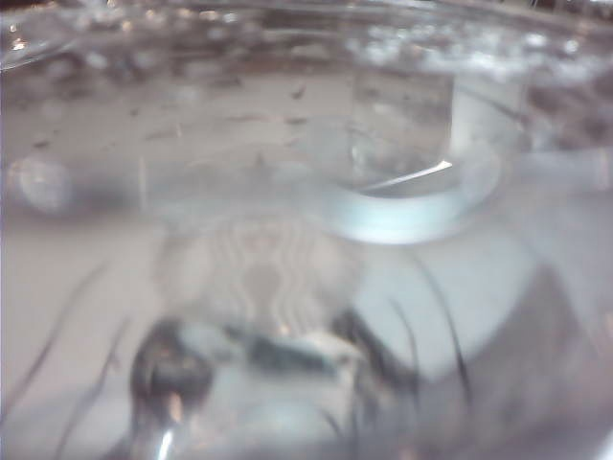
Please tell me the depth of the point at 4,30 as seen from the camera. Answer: 342 mm
